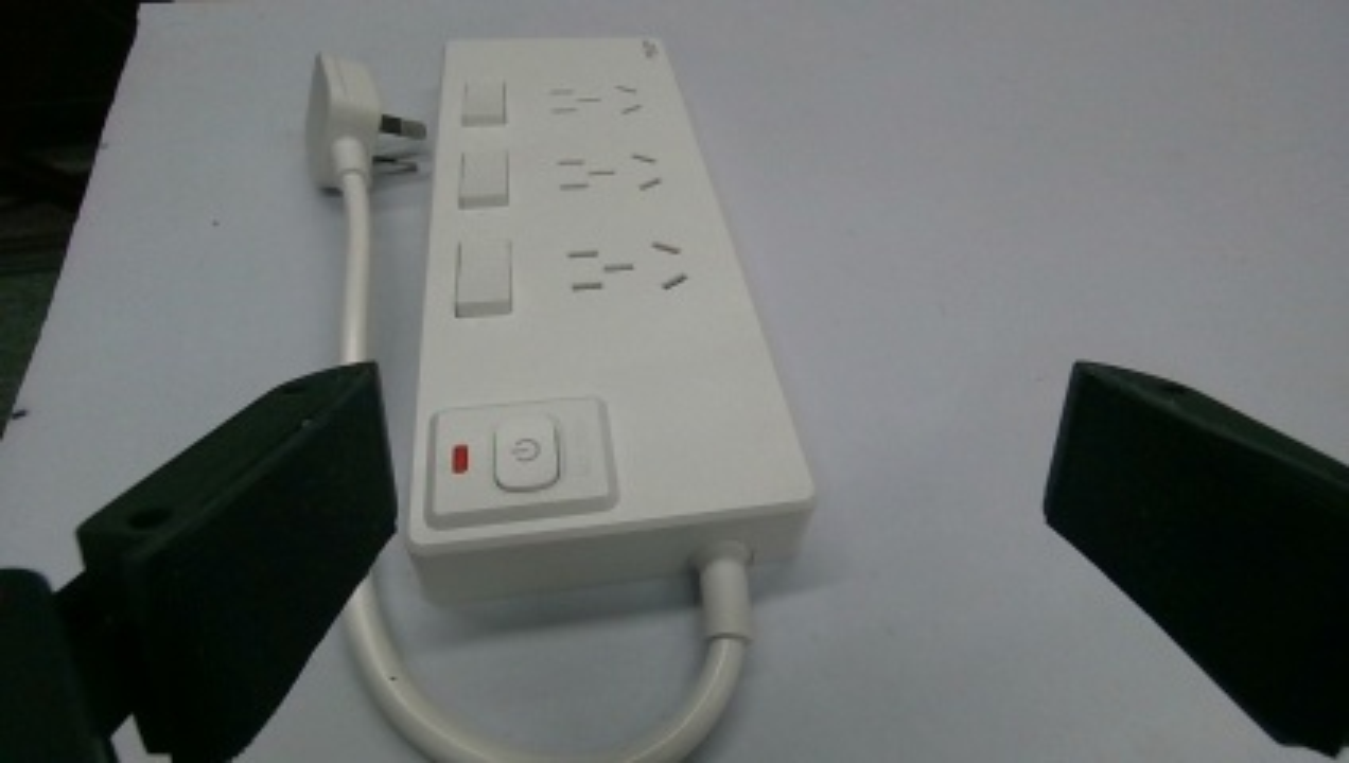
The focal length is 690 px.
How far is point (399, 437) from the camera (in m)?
0.177
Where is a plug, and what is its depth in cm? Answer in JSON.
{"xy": [342, 103], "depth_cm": 21.3}
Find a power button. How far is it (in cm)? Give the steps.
Position in the image: (523, 459)
Edge pixels: (494, 454), (558, 454)
Apparent span = 558 − 494 = 64 px
Real span ≈ 1.3 cm
Depth = focal length × real span / apparent span = 690 × 1.3 / 64 = 14.0 cm
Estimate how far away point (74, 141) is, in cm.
117.9
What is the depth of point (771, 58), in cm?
31.7
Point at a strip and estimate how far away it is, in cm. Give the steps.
Position in the image: (606, 319)
Edge pixels: (424, 319), (758, 319)
Apparent span = 758 − 424 = 334 px
Real span ≈ 8.3 cm
Depth = focal length × real span / apparent span = 690 × 8.3 / 334 = 17.1 cm
